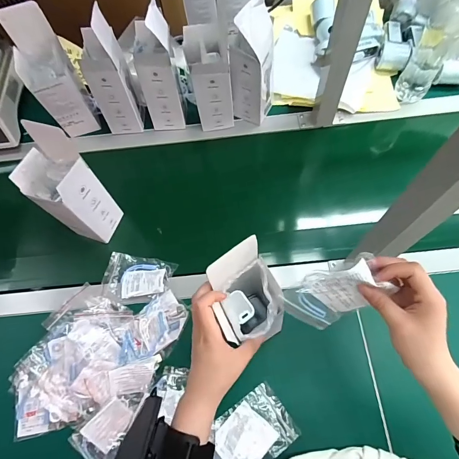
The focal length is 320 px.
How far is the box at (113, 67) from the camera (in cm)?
62.7
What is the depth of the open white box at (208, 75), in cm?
63.7
